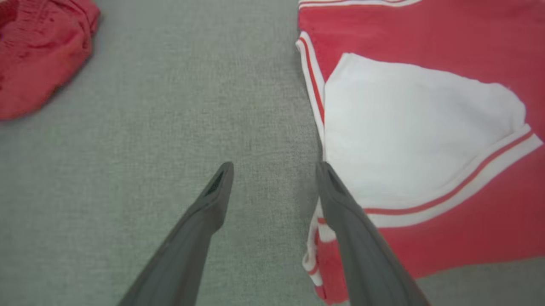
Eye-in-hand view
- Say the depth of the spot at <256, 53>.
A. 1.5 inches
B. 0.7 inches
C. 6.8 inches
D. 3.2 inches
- C. 6.8 inches
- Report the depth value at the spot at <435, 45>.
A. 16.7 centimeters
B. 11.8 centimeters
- A. 16.7 centimeters
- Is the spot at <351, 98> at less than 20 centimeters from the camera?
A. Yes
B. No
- A. Yes
